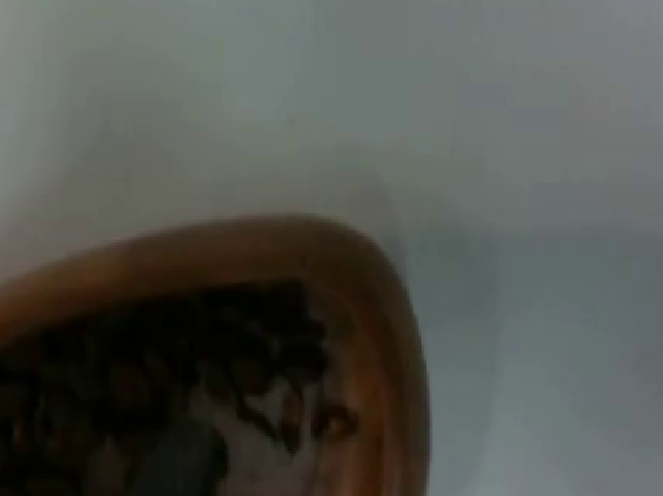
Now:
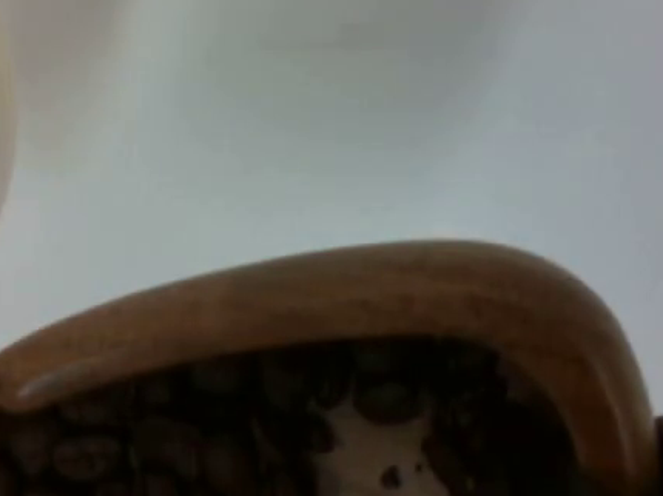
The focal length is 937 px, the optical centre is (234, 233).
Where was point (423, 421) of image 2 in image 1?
moved
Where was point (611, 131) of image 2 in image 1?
out of view
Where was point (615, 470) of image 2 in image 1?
on the gripper
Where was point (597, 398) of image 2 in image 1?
on the gripper
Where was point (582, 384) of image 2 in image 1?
on the gripper
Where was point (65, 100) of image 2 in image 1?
out of view
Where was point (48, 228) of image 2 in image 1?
out of view
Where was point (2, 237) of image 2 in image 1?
out of view
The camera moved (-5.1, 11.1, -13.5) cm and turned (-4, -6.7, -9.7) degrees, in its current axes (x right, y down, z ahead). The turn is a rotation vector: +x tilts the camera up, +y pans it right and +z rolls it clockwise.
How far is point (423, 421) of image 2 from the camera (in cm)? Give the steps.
Same point in image 1: it moved, so can't triangulate
Depth ≈ 11.2 cm
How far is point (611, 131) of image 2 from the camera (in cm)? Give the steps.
Same point in image 1: out of view, so can't triangulate
Depth ≈ 31.2 cm
